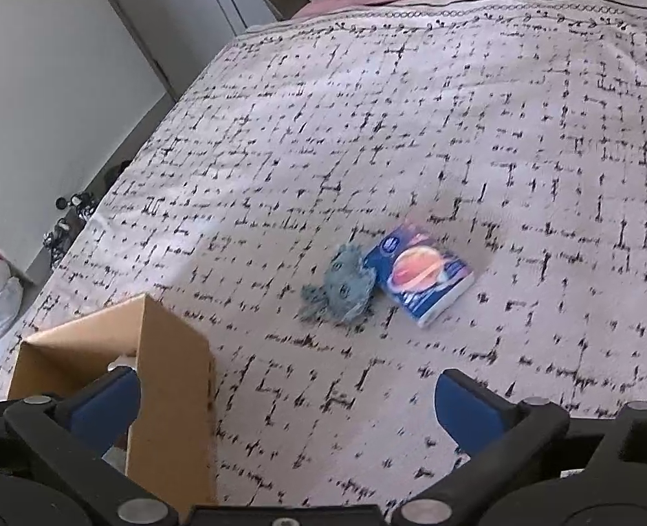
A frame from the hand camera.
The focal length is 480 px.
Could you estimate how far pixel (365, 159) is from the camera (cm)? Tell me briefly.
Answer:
The scene depth at pixel (365, 159) is 46.3 cm.
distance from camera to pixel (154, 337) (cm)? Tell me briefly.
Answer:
Along the camera's viewing axis, pixel (154, 337) is 31.3 cm out.
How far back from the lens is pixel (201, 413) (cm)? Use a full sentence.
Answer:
In this image, the depth of pixel (201, 413) is roughly 32.8 cm.
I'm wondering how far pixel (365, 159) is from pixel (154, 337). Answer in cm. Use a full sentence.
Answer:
The real-world distance between pixel (154, 337) and pixel (365, 159) is approximately 26.5 cm.
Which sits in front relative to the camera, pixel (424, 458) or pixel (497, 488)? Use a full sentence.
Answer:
Of pixel (424, 458) and pixel (497, 488), the camera is closer to pixel (497, 488).
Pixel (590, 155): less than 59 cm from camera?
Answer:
Yes
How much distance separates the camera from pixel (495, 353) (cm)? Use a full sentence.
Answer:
Relative to the camera, pixel (495, 353) sits at a depth of 29.9 cm.
